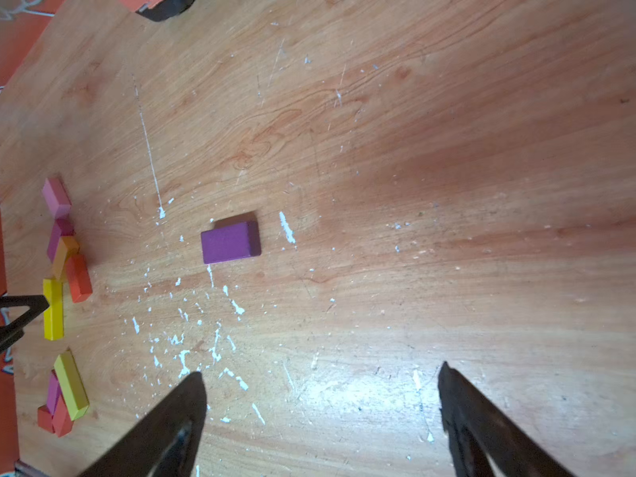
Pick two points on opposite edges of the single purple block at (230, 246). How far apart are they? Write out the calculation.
True span ≈ 2.8 cm
Endpoints: (227, 226), (233, 259)
Span in pixels = sqrt((233 - 227)^2 + (259 - 226)^2) = 34 px
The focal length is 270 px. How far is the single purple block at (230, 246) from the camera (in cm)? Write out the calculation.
Distance from the camera = focal length * true span / span in pixels = 270 * 2.8 / 34 = 22.2 cm
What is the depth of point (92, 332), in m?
0.388
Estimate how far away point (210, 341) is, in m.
0.270
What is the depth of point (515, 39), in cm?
15.0
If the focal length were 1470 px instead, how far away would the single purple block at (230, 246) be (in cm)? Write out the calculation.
Distance from the camera = focal length * true span / span in pixels = 1470 * 2.8 / 34 = 121.1 cm
